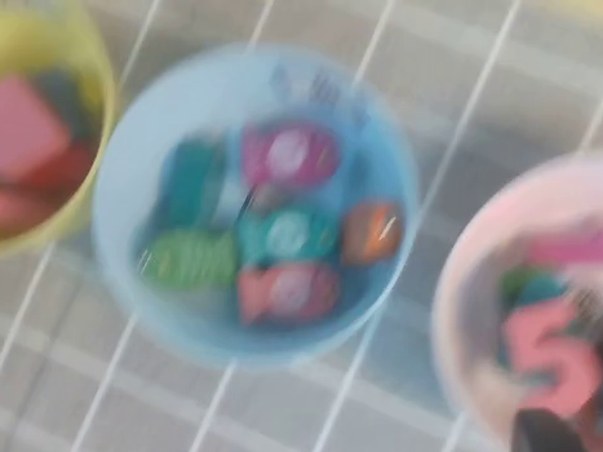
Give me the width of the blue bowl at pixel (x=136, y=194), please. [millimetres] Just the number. 120
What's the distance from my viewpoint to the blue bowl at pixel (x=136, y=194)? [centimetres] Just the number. 30.8
